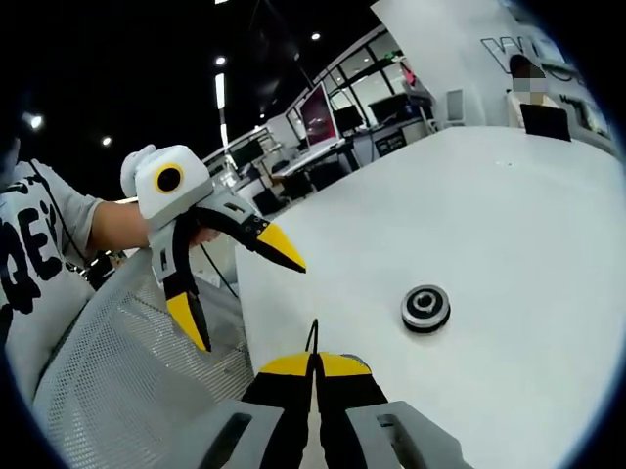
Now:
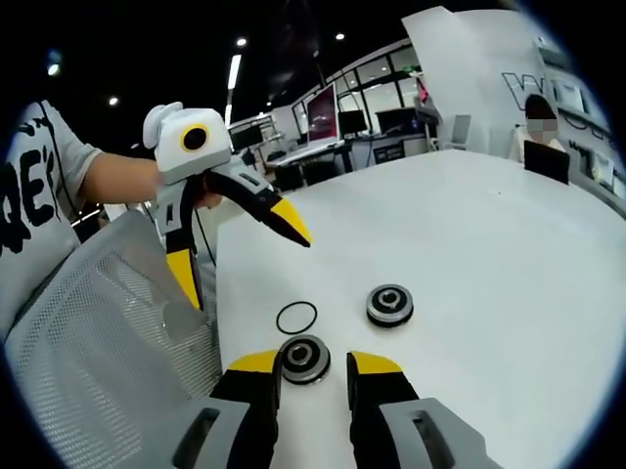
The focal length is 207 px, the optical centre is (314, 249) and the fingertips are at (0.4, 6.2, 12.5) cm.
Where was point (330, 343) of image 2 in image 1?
[367, 358]
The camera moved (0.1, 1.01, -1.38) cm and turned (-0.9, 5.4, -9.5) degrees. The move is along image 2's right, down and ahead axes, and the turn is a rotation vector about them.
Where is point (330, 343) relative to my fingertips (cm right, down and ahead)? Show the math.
In image 1: (367, 358)
Lens distortion: too large to triangulate
Depth by eye ~ 16.7 cm
Right of the camera ~ 1.3 cm
Down from the camera ~ 8.2 cm
Offset = (right, down, depth) - fingertips = (1.3, 8.2, 16.7) - (0.4, 6.2, 12.5) = (0.9, 2.0, 4.2) cm
Is that point where the fingertips would close? no
